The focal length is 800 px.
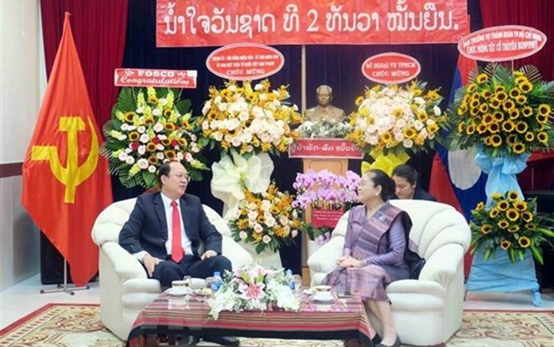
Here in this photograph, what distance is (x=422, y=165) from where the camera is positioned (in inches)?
268

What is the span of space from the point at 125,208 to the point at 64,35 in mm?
1819

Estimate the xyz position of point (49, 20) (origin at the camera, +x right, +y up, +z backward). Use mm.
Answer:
(-1930, 1295, -6742)

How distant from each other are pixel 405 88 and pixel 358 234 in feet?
8.14

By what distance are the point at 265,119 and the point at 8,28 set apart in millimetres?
2143

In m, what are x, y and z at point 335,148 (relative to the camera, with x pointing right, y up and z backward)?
(0.44, 0.19, -5.99)

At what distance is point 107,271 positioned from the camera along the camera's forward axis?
4.60m

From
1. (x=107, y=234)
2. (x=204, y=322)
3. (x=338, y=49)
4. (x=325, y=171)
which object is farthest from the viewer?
(x=338, y=49)

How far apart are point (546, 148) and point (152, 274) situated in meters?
2.84

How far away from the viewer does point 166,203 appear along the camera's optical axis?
15.7ft

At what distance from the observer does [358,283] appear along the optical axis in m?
4.31

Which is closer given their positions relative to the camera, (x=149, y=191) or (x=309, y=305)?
(x=309, y=305)

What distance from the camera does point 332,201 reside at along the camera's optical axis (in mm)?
5773

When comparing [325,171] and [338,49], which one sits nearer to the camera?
[325,171]

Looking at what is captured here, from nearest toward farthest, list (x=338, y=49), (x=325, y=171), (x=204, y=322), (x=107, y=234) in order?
(x=204, y=322), (x=107, y=234), (x=325, y=171), (x=338, y=49)

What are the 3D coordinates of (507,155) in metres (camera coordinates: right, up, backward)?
(1.57, 0.12, -5.44)

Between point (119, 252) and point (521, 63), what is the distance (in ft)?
12.2

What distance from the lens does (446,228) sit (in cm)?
473

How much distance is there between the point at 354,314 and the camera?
351 centimetres

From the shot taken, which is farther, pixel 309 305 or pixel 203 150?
pixel 203 150

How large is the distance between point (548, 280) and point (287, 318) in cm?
301

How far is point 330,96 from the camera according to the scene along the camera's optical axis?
6449 mm

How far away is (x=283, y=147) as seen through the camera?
5.93 metres
